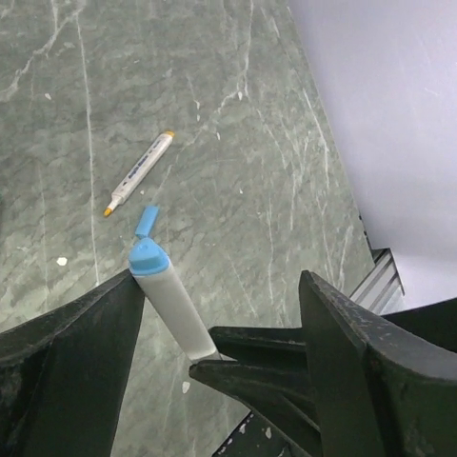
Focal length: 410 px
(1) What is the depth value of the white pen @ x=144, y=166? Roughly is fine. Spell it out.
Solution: thirty-seven centimetres
